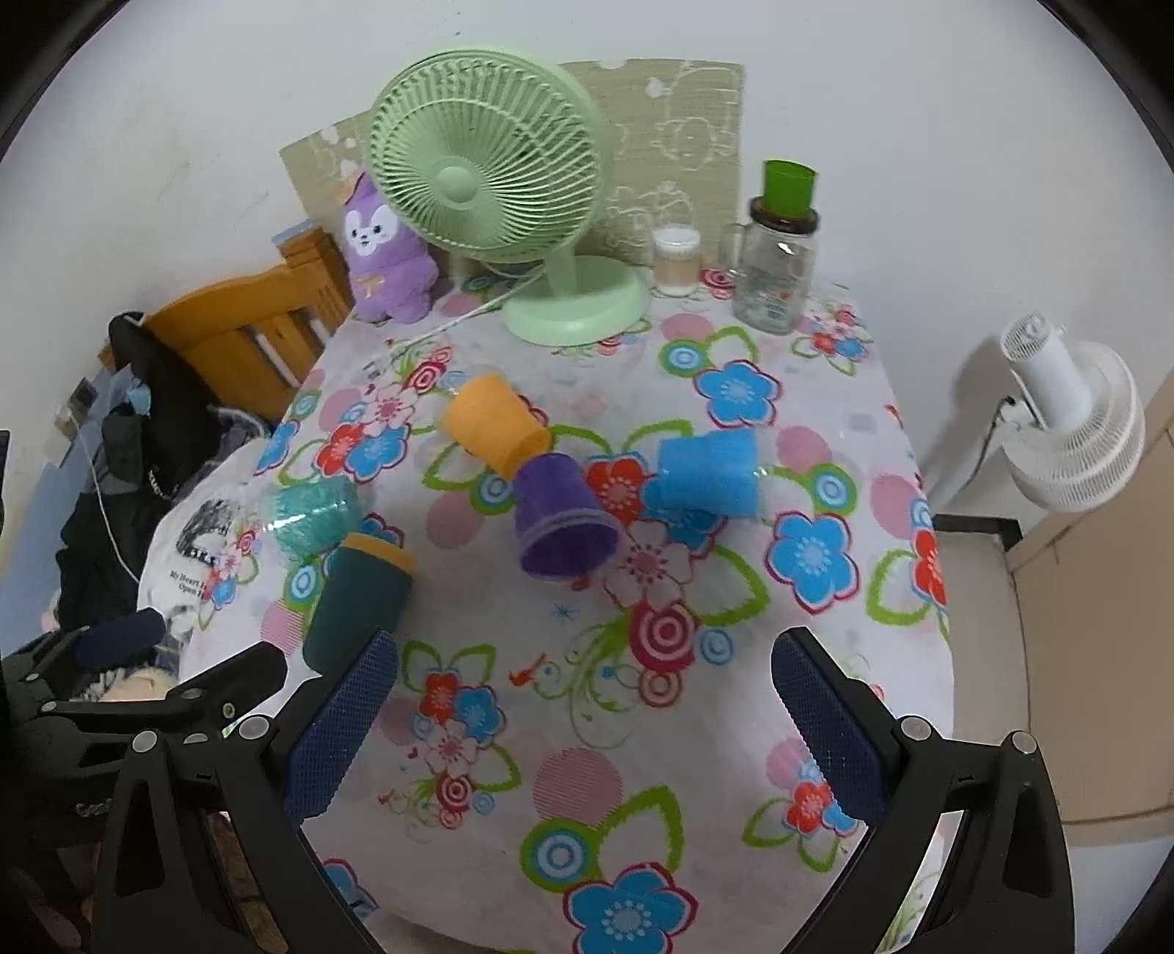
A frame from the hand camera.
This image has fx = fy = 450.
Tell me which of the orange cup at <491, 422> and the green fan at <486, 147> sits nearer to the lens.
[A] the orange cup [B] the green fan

B

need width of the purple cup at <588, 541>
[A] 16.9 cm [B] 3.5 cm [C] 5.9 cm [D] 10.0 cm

C

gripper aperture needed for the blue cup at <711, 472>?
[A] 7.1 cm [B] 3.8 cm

A

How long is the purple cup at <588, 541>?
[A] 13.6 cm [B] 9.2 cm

B

